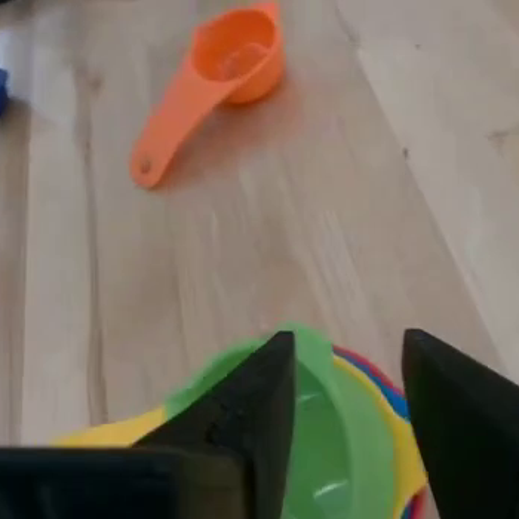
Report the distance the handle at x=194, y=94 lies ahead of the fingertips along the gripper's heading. 209 mm
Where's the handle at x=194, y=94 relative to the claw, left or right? left
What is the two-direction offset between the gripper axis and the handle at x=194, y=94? 75 mm left and 53 mm up
